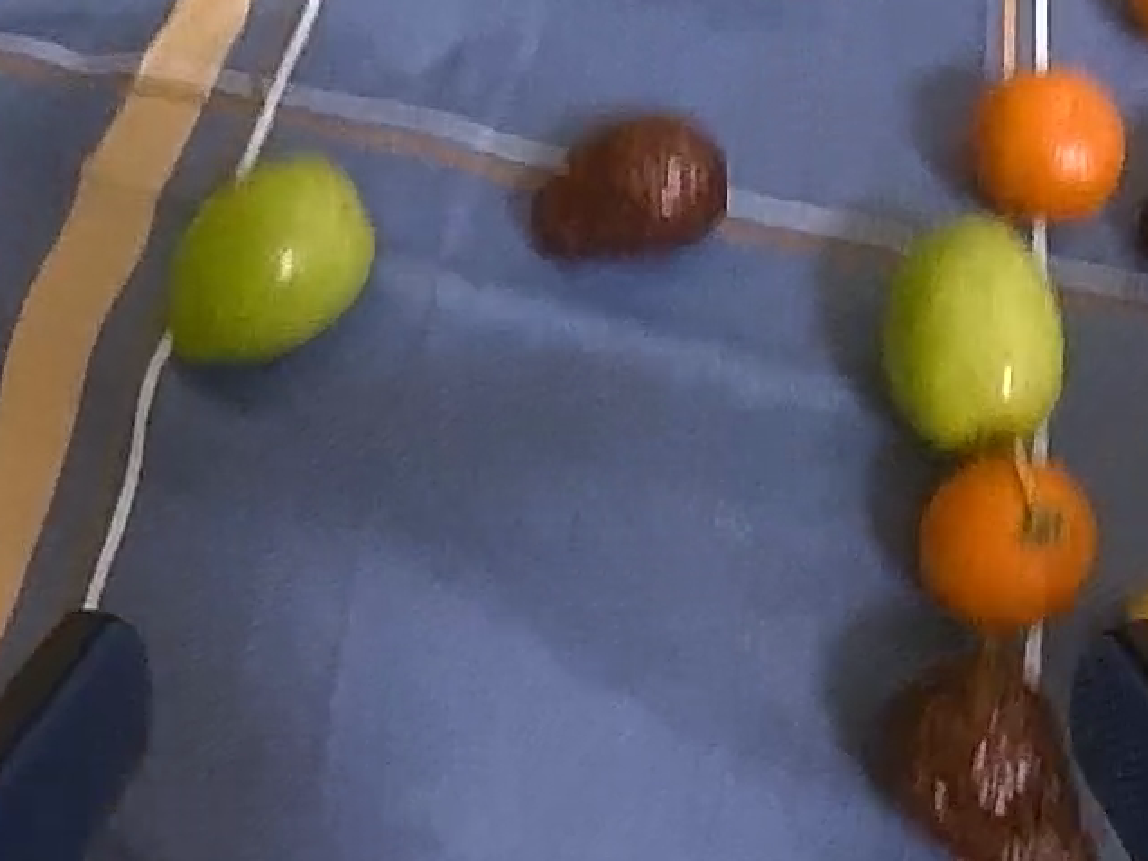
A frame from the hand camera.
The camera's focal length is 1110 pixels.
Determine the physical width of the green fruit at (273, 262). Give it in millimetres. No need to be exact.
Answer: 45 mm
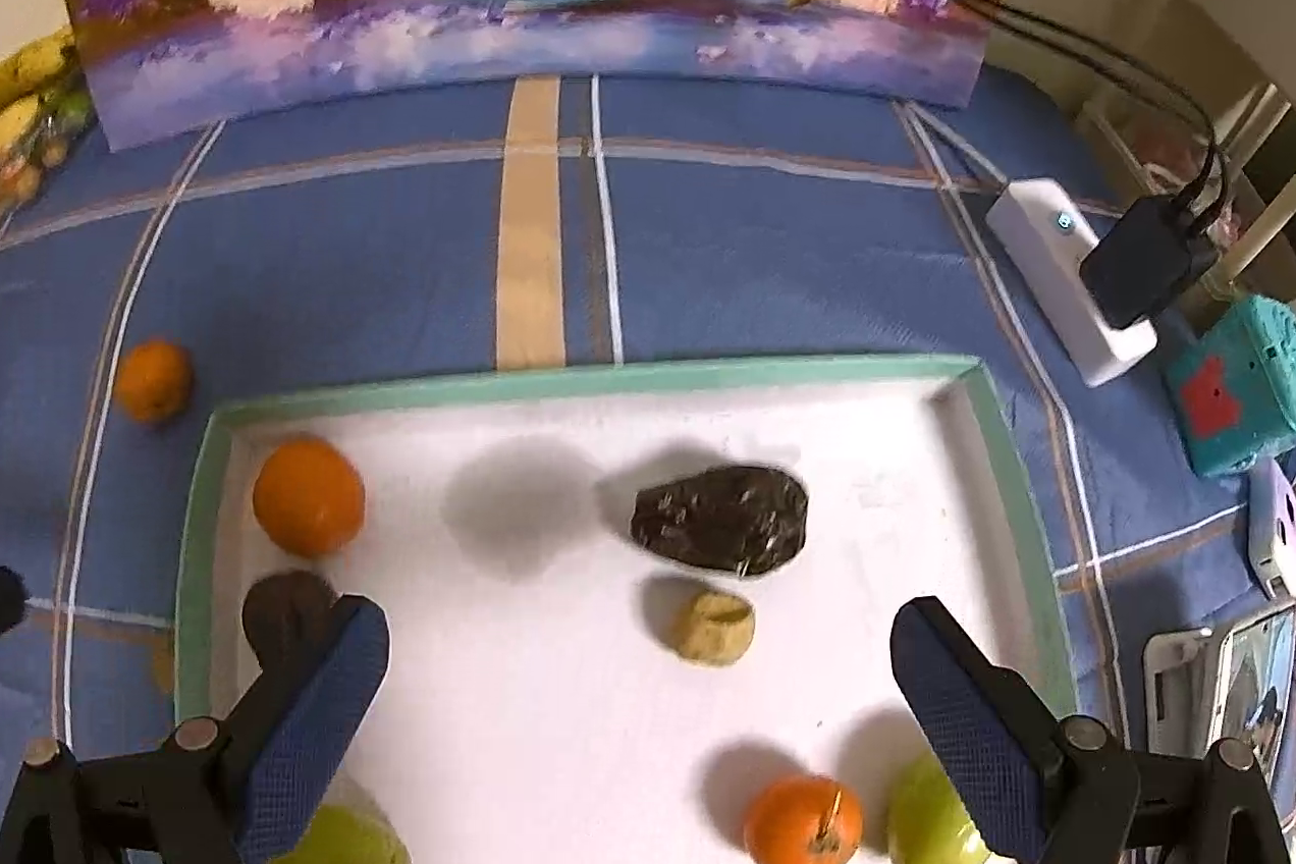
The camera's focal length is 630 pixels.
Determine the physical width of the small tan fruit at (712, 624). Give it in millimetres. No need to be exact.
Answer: 24 mm
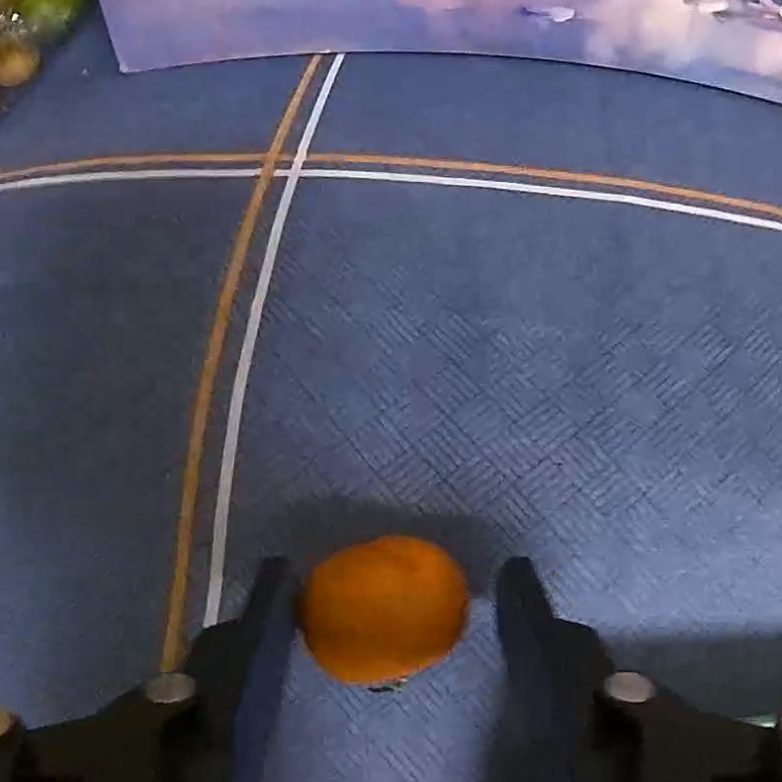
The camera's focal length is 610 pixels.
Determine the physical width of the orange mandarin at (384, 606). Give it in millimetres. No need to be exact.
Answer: 34 mm
